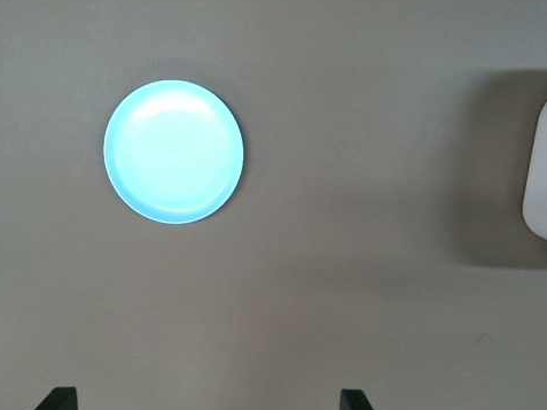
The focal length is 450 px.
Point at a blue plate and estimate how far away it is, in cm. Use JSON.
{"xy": [172, 148], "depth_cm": 59.2}
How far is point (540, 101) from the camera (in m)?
0.556
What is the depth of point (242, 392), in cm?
68.2
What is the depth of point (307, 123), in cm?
57.9
